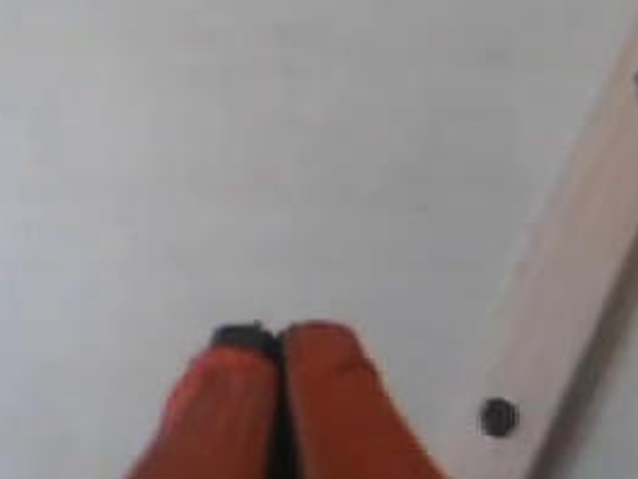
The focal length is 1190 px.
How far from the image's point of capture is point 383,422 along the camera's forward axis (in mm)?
98

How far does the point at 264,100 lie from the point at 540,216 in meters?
0.065

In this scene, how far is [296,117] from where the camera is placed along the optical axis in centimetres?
26.2

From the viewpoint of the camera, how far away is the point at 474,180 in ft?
0.824

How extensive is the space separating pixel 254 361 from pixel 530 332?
148 millimetres

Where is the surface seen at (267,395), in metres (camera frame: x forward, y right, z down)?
(0.101, -0.004, 0.013)

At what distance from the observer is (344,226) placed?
0.258m

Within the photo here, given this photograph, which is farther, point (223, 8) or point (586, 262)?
point (223, 8)

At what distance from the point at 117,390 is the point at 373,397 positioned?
0.178 metres

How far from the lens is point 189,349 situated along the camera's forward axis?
0.268 meters

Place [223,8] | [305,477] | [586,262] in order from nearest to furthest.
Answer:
[305,477], [586,262], [223,8]

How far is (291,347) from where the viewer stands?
0.368 ft

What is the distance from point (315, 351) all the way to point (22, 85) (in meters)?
0.189

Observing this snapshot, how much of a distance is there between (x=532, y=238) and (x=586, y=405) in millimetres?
34

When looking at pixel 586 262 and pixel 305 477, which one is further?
pixel 586 262

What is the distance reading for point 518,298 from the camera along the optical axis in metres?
0.247

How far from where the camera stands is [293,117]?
0.262m

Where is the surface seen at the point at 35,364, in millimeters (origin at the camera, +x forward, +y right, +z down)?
(278, -65, 28)

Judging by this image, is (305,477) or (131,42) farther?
(131,42)

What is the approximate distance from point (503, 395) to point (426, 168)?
0.049m

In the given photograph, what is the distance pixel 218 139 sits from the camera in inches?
10.49

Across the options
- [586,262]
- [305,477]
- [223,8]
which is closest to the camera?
[305,477]

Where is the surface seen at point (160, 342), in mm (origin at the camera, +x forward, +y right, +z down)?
(269, -35, 23)
